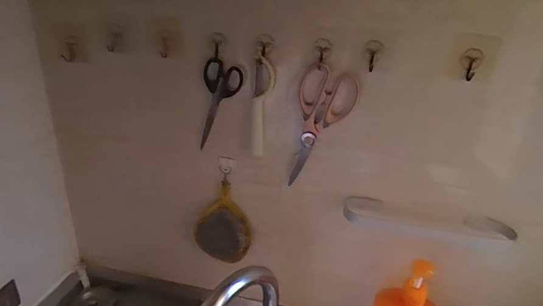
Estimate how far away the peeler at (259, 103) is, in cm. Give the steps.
Opposite edges: (266, 58), (258, 156)
Physical size ≈ 15.2 cm
Size in pixels = sqrt((266 - 258)^2 + (156 - 58)^2) = 98 px
Focal length ≈ 340 px
Depth = focal length * physical size / size in pixels = 340 * 15.2 / 98 = 52.7 cm
